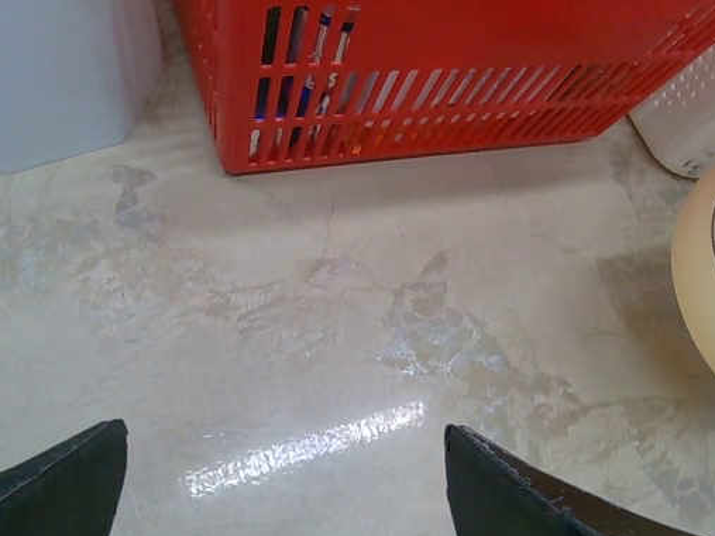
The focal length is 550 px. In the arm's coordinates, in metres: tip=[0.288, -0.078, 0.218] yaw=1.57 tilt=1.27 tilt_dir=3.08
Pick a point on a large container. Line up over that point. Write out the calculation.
Large container: at (11, 85)
Going straight down, the gripper lands at: (229, 521)
Gap right in the image ≈ -0.152 m
Gap up in the image ≈ 0.243 m
Image right, in the arm's axes = (cos(yaw), sin(yaw)) = (cos(1.57), sin(1.57)) = (0.001, 1.000)
Image up, in the arm's axes = (-sin(yaw), cos(yaw)) = (-1.000, 0.001)
Move = gap right × image right + gap up × image up = -0.152 × (0.001, 1.000) + 0.243 × (-1.000, 0.001) = (-0.243, -0.152) m
New position = tip + move = (0.288, -0.078) + (-0.243, -0.152) = (0.045, -0.230) m
Length of the move = √((-0.243)² + (-0.152)²) = 0.287 m
Lined up before the move (within 0.02 m)? 0.287 ≥ 0.02, so no
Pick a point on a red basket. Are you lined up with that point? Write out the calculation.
Red basket: at (353, 81)
Going straight down, the gripper lands at: (229, 521)
Gap right in the image ≈ 0.058 m
Gap up in the image ≈ 0.266 m
Image right, in the arm's axes = (cos(yaw), sin(yaw)) = (cos(1.57), sin(1.57)) = (0.001, 1.000)
Image up, in the arm's axes = (-sin(yaw), cos(yaw)) = (-1.000, 0.001)
Move = gap right × image right + gap up × image up = 0.058 × (0.001, 1.000) + 0.266 × (-1.000, 0.001) = (-0.266, 0.058) m
New position = tip + move = (0.288, -0.078) + (-0.266, 0.058) = (0.022, -0.020) m
Length of the move = √((-0.266)² + 0.058²) = 0.272 m
Lined up (within 0.02 m)? 0.272 ≥ 0.02, so no
